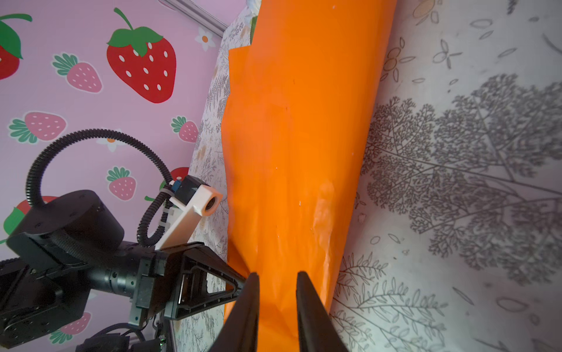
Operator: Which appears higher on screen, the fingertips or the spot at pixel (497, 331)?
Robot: The fingertips.
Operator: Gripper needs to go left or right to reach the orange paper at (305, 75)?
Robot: Right.
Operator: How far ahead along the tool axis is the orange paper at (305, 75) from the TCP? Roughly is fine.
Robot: Approx. 10 centimeters.
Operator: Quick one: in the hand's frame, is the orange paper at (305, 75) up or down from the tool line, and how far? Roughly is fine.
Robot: Up 8 centimeters.
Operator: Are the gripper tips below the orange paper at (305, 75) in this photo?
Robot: Yes.
